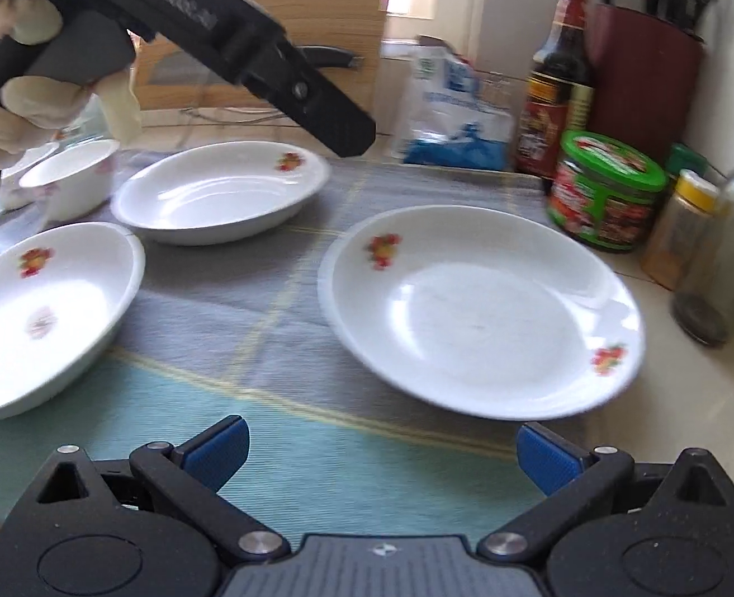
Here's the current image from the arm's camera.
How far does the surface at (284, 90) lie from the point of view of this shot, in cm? ~11.3 centimetres
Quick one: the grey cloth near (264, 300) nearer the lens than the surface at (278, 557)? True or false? false
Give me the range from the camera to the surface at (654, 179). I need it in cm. ~28.7 centimetres
